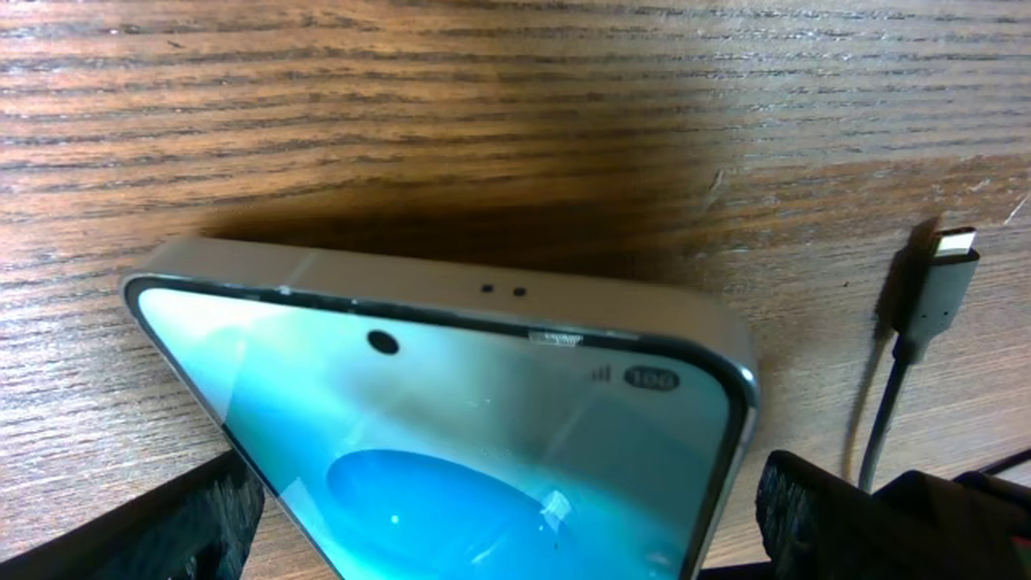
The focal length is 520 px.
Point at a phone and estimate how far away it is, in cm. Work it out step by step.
Location: (485, 419)
Edge pixels: (199, 400), (742, 456)
Size in the image = √((742 − 199)² + (456 − 400)²) = 546 px
Real size ≈ 7.4 cm
Distance = focal length × real size / size in the image = 520 × 7.4 / 546 = 7.0 cm
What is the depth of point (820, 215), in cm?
10.4
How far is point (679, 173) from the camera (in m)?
0.09
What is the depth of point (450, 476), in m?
0.08
